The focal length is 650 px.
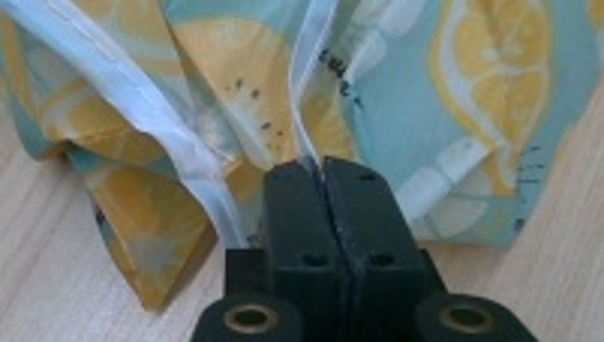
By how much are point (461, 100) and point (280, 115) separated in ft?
0.156

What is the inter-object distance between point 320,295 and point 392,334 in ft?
0.033

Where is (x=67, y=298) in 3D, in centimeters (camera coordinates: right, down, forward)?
(-6.1, 3.3, 16.4)

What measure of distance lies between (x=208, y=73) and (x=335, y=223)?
0.132 ft

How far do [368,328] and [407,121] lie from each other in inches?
2.59

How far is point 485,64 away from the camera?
15.1cm

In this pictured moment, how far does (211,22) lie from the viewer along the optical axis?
0.389ft

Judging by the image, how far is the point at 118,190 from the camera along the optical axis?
0.155 metres

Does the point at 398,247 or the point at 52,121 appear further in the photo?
the point at 52,121

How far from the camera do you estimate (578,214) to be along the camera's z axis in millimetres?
182

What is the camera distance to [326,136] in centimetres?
12.7

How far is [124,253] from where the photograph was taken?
16.0 centimetres

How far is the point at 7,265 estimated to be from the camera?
0.165 metres

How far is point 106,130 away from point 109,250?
50 millimetres

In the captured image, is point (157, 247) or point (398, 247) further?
point (157, 247)

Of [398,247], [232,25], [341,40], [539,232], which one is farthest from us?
[539,232]

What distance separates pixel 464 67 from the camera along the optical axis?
0.489 ft

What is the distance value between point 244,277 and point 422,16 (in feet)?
0.269

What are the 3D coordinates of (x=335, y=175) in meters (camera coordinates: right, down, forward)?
(0.005, 0.001, 0.101)

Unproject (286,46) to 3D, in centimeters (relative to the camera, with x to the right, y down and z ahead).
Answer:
(-0.3, -2.3, 11.9)

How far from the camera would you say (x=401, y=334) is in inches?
3.16

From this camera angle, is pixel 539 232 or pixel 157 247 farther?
pixel 539 232

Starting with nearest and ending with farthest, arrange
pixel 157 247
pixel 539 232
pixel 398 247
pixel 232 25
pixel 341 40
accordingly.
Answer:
pixel 398 247 < pixel 232 25 < pixel 341 40 < pixel 157 247 < pixel 539 232
